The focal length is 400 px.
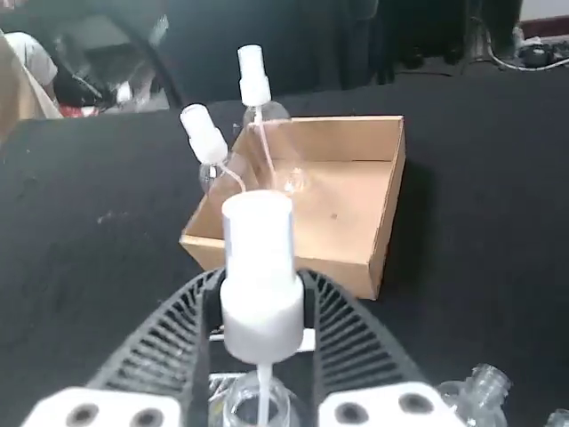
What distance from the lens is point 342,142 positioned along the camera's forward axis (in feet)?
1.19

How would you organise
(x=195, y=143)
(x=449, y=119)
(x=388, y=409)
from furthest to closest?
(x=449, y=119) > (x=195, y=143) > (x=388, y=409)

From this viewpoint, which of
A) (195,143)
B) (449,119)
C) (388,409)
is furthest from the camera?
(449,119)

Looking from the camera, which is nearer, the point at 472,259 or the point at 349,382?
the point at 349,382

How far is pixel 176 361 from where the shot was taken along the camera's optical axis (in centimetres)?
8.9

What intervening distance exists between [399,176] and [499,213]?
0.08 metres

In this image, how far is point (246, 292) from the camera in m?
0.11

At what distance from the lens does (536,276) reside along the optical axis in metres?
0.27

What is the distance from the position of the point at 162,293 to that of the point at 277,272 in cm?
26.1

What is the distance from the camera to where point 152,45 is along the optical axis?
0.71 meters

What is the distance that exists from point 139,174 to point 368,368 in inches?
16.32

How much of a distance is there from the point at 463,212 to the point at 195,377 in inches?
11.18

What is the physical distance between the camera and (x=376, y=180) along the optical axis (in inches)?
13.97

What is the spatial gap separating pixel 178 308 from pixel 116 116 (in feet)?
1.63

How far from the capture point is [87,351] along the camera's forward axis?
1.093ft

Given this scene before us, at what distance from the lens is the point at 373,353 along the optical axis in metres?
0.09

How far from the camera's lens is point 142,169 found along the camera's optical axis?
0.46 m

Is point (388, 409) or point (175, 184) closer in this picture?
point (388, 409)

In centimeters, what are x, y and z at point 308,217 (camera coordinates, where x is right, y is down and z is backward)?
(2.6, 0.7, -35.2)

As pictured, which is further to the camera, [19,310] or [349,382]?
[19,310]

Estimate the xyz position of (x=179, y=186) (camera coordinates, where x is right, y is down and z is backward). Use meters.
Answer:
(-0.106, -0.025, -0.425)

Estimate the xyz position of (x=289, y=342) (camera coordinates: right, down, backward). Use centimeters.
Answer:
(0.3, 3.9, -11.9)
